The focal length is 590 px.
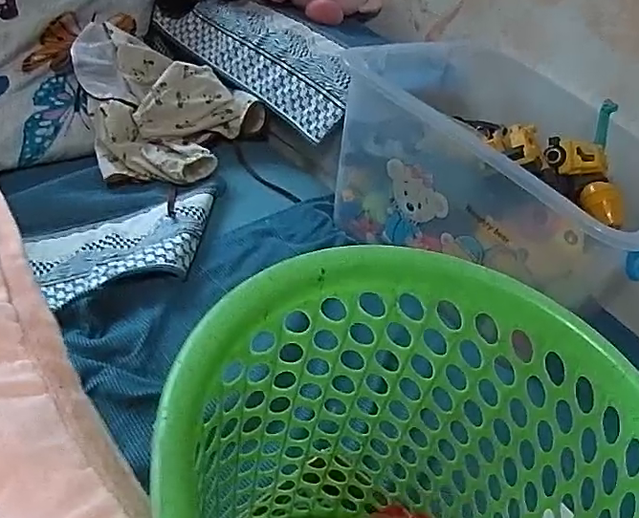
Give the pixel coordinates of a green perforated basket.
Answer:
(371, 284)

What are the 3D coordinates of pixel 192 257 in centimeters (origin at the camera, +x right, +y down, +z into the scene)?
(-16.1, -0.7, 74.2)

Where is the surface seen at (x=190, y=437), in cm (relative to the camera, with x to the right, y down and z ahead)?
(-4.6, 5.9, 19.5)

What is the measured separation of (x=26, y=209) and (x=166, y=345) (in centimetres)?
34.7

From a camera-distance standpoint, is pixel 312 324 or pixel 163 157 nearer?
pixel 312 324

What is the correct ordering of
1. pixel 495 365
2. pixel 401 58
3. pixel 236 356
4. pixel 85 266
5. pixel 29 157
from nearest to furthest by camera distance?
pixel 236 356 < pixel 495 365 < pixel 85 266 < pixel 401 58 < pixel 29 157

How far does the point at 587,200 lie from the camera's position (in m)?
0.697

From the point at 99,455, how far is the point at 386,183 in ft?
1.949

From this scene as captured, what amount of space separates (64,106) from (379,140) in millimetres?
528

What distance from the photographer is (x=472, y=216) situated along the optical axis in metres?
0.657

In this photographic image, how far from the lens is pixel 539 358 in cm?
31.7

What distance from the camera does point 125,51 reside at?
0.943 m

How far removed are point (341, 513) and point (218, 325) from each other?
10.04 inches

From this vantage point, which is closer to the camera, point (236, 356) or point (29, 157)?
point (236, 356)

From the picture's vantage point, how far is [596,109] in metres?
0.774

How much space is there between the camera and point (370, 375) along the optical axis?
34.1 cm

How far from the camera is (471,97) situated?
0.915 meters

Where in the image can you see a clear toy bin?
(521, 192)

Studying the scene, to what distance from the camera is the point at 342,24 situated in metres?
1.021
